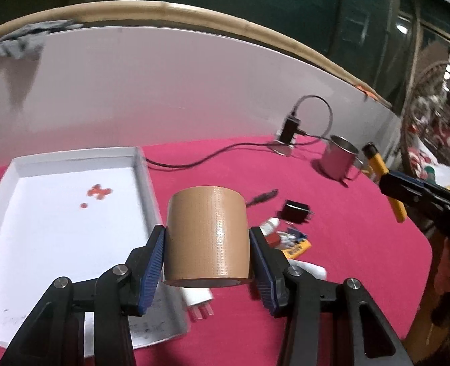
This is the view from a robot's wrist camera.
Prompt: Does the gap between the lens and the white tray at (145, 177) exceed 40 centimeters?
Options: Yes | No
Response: No

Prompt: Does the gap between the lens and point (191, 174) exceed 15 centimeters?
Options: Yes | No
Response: Yes

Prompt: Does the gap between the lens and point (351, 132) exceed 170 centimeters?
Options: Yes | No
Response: No

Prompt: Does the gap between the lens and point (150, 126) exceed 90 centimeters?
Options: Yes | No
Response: No

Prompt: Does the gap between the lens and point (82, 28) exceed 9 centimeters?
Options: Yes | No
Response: Yes

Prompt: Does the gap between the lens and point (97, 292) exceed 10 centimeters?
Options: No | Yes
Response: No

